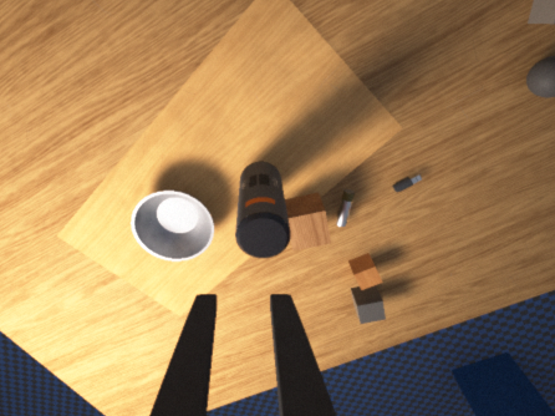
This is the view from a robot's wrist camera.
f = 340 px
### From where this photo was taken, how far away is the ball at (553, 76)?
366 mm.

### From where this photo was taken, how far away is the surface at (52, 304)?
528 mm.

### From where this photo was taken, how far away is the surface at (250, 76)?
378 mm.

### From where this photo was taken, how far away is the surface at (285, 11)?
349 mm.

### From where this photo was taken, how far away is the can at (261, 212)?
317 mm.

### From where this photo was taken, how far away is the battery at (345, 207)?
456 mm.

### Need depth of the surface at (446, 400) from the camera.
2189 mm.

